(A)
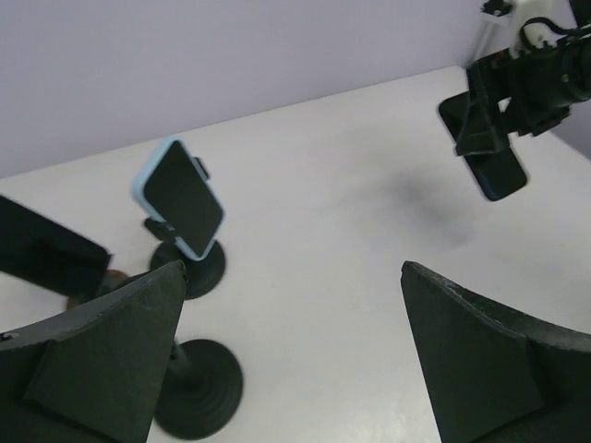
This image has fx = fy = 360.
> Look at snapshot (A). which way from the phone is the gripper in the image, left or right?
right
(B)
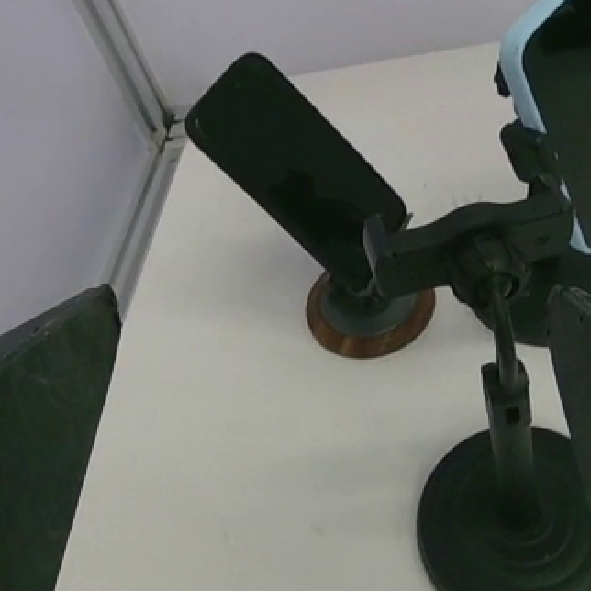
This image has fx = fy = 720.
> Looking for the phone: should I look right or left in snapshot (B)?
right
